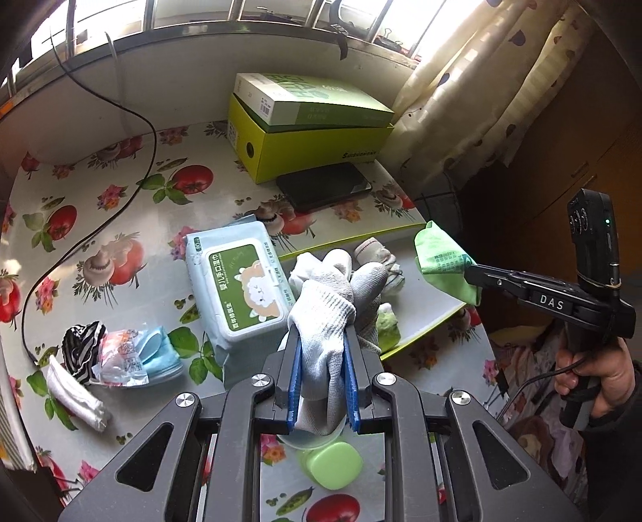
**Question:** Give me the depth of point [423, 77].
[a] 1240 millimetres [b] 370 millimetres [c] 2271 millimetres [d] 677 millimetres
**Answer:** [b]

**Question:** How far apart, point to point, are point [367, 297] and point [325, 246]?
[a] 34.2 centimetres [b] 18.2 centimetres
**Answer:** [b]

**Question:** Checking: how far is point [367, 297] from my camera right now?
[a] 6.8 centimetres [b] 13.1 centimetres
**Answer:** [b]

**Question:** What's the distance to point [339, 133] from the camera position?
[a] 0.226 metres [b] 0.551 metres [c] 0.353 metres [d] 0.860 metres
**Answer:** [c]

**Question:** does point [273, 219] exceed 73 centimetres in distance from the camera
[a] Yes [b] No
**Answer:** [b]

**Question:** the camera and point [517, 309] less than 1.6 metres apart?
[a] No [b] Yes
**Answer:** [b]

